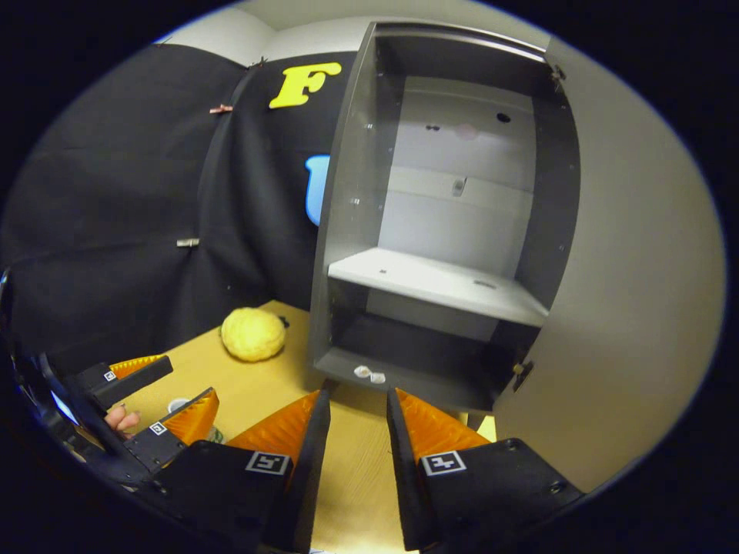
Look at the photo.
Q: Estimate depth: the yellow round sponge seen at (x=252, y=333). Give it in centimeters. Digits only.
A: 50.2
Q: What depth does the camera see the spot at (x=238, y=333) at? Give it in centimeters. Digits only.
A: 49.3
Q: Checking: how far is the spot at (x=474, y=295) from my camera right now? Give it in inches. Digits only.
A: 12.7
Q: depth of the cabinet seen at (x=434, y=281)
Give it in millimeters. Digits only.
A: 363
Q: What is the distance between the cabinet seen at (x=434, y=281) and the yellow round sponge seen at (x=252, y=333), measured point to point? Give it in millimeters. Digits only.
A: 413
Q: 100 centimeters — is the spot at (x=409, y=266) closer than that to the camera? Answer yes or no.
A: yes
